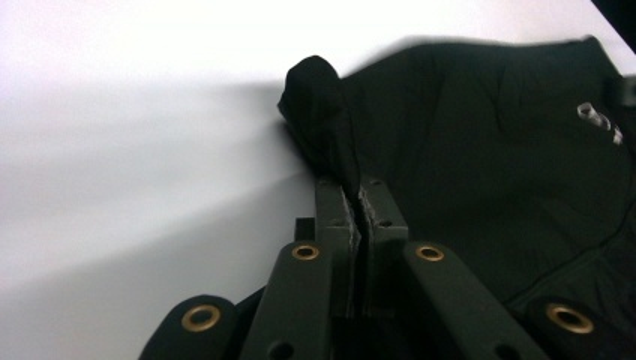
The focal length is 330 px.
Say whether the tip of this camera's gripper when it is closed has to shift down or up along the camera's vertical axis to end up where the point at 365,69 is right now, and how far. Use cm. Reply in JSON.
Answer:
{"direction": "up", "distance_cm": 7.5}

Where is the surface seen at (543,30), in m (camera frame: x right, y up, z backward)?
(0.233, 0.153, -0.330)

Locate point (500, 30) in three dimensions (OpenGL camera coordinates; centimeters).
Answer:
(16.6, 13.4, -29.0)

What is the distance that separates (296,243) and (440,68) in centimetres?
19.1

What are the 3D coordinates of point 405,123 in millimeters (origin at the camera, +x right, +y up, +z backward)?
(51, 32, -184)

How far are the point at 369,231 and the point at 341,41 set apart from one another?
0.157 meters

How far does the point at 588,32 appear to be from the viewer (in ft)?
1.238

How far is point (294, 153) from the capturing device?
0.158 m

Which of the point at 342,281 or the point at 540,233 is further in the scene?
the point at 540,233

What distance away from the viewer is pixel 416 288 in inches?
2.48

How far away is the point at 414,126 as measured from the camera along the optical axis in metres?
0.187

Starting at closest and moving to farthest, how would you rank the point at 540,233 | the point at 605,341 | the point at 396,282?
the point at 605,341, the point at 396,282, the point at 540,233

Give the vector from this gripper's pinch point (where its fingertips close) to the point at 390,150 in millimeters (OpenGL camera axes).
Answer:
(29, 22, -60)

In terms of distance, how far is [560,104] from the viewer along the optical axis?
0.829ft

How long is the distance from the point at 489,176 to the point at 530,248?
0.045 metres

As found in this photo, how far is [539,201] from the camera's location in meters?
0.200

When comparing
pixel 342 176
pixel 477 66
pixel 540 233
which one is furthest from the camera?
pixel 477 66

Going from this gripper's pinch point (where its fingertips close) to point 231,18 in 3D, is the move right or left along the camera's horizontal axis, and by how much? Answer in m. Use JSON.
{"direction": "left", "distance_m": 0.056}

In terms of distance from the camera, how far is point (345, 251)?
0.263ft

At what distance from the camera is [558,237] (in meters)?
0.191

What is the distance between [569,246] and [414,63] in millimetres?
145

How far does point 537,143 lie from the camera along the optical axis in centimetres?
22.4

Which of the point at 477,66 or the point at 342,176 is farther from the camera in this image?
the point at 477,66

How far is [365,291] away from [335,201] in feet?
0.083

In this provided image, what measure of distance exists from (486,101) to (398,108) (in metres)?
0.079

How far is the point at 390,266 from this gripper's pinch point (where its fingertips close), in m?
0.037

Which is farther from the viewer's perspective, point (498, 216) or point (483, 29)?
point (483, 29)
